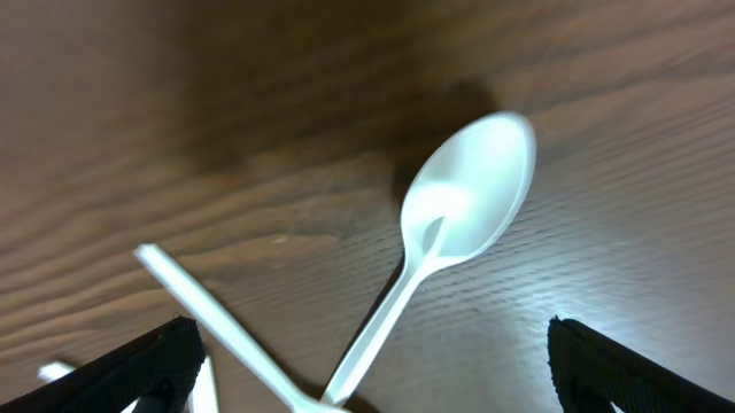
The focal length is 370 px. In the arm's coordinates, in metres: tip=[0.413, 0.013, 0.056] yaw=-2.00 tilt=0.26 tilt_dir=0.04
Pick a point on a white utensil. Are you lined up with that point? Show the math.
White utensil: pixel (467, 189)
Going straight down, the gripper lands at: (386, 255)
Error right in the picture ≈ 0.029 m
Error up in the picture ≈ 0.030 m
Picture right, in the arm's axes = (cos(yaw), sin(yaw)) = (cos(-2.00), sin(-2.00)) = (-0.416, -0.909)
Picture up, in the arm's axes = (-sin(yaw), cos(yaw)) = (0.909, -0.416)
Move = error right * picture right + error up * picture up = 0.029 * (-0.416, -0.909) + 0.030 * (0.909, -0.416) = (0.015, -0.039) m
New position = tip + move = (0.413, 0.013) + (0.015, -0.039) = (0.428, -0.026) m
Length of the move = sqrt(0.015^2 + (-0.039)^2) = 0.042 m
Lined up (within 0.02 m)? 0.042 >= 0.02, so no
